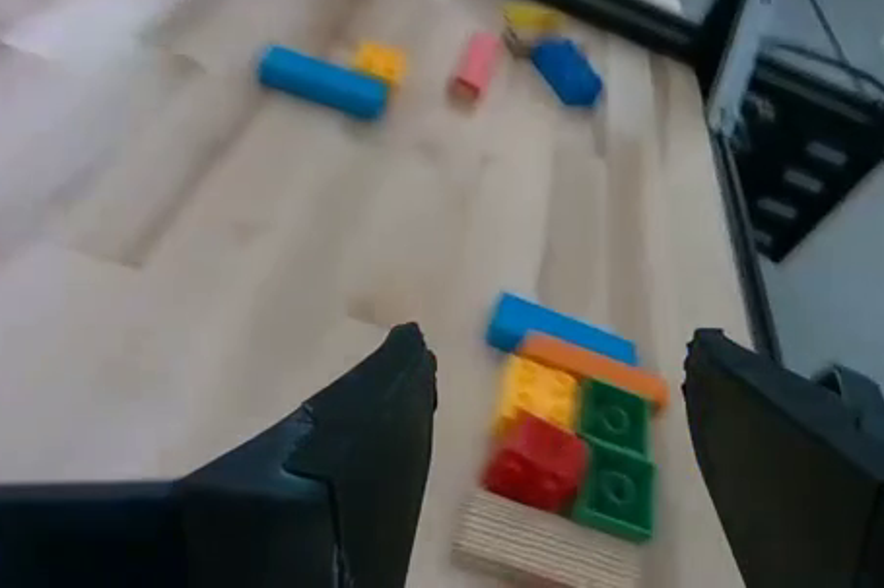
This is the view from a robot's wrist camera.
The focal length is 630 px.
Would the red cube located at <535, 470> turn out too wide for fingers spreading to 20 mm? Write 1 for yes and 0 for no.
1

which way does the red cube located at <535, 470> move in the image to get to the orange bar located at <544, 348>, up or down?
up

